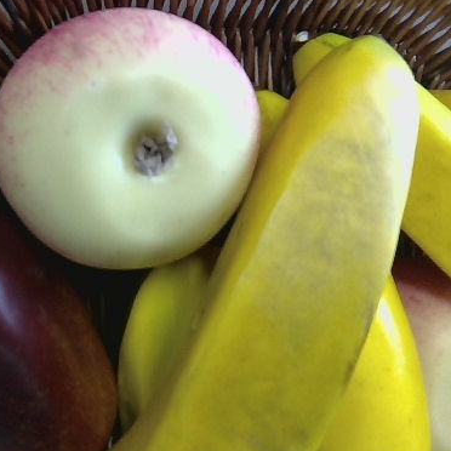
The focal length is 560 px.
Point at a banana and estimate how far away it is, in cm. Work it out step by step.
Location: (304, 261)
Edge pixels: (225, 241), (370, 318)
Apparent span = sqrt((370 - 225)**2 + (318 - 241)**2) = 164 px
Physical span ~ 4.0 cm
Distance from the camera = focal length * physical span / apparent span = 560 * 4.0 / 164 = 13.7 cm
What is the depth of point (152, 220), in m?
0.148
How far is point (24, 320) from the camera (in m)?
0.155
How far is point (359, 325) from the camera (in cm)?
13.8
